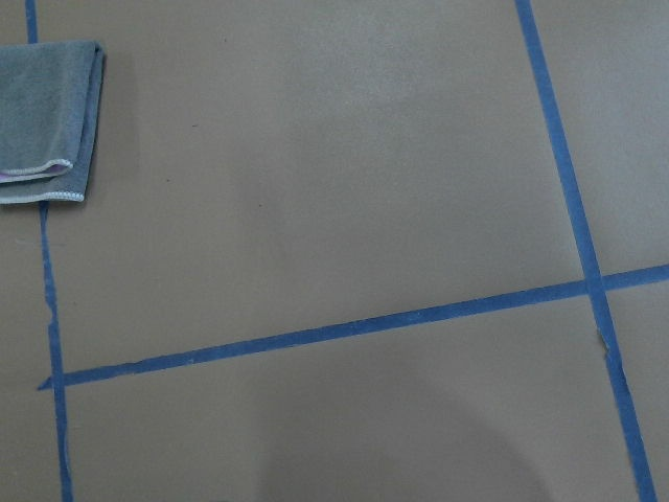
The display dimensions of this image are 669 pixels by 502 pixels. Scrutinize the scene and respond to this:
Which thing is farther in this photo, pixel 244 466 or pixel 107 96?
pixel 107 96

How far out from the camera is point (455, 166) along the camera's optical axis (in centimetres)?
34.6

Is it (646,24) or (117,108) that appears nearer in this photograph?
(646,24)

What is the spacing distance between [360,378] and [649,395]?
186 mm

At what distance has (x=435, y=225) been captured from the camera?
1.127 feet

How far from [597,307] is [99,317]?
14.31 inches

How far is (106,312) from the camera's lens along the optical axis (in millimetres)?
379

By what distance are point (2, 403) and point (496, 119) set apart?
17.32 inches

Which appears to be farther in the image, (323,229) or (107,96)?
(107,96)

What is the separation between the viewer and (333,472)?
33.4cm

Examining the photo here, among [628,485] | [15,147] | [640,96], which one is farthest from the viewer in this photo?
[15,147]

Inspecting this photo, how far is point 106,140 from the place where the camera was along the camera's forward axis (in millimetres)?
399

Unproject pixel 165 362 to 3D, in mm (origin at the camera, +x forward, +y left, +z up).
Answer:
(366, 129, -85)

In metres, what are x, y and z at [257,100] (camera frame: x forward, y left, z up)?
(0.379, 0.061, 0.117)

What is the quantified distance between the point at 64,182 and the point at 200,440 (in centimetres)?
22.7

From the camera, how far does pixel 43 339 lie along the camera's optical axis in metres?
0.386

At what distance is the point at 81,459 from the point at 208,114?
284 mm

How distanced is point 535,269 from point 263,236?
195mm

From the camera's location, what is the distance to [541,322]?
323 millimetres

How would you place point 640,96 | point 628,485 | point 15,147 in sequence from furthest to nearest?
point 15,147 > point 640,96 > point 628,485

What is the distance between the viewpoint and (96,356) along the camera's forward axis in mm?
376

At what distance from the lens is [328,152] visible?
0.364m

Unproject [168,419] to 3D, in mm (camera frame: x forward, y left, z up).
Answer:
(360, 124, -127)
